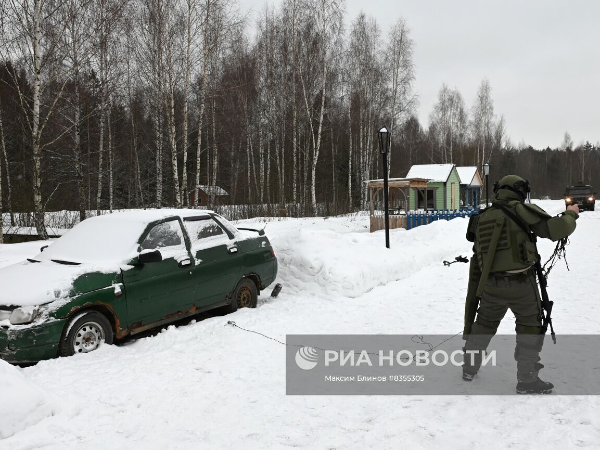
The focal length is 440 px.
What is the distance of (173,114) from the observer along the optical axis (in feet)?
52.0

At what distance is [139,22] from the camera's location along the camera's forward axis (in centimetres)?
1704

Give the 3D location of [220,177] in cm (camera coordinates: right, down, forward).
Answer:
(-656, -392, 3637)

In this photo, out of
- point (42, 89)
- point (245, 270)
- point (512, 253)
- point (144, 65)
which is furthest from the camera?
point (144, 65)

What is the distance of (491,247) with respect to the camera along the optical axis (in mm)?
3800

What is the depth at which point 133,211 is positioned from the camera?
617 centimetres

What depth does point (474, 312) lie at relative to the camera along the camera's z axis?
158 inches

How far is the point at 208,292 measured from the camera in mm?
6215

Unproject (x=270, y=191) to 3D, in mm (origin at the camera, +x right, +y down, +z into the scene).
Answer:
(-2195, -2485, 32383)

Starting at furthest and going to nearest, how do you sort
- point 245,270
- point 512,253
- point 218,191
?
1. point 218,191
2. point 245,270
3. point 512,253

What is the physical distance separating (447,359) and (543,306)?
1226 millimetres

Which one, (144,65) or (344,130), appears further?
(344,130)

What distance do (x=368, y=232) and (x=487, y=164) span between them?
9686 millimetres

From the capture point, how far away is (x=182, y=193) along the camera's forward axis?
17232 millimetres

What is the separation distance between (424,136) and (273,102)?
1849 inches

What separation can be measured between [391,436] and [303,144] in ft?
100

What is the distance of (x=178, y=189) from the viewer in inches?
628

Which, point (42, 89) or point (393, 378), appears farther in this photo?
point (42, 89)

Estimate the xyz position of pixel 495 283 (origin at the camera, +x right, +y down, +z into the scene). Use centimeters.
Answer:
(166, 50, 382)

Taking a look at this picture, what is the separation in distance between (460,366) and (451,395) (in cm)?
78

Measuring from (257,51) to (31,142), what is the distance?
17.2 meters

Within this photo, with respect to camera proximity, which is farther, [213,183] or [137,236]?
[213,183]

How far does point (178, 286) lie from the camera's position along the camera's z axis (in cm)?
571
